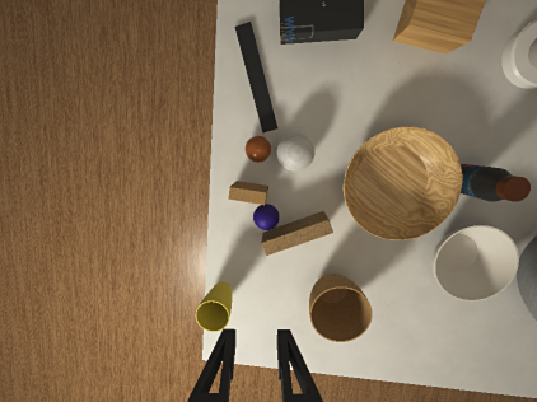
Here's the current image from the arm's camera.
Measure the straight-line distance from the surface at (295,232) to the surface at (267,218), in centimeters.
4.8
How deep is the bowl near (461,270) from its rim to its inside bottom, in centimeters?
4.8
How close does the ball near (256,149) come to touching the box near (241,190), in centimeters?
3.6
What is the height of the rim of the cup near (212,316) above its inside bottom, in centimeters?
7.9
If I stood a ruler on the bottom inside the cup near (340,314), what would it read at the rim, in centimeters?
8.0
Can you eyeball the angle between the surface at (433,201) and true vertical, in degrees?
38
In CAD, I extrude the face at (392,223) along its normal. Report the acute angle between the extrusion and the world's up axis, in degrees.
50
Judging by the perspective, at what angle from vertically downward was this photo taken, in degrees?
11
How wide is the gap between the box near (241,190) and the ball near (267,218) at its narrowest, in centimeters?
0.8
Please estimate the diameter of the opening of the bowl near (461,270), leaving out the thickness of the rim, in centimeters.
11.4
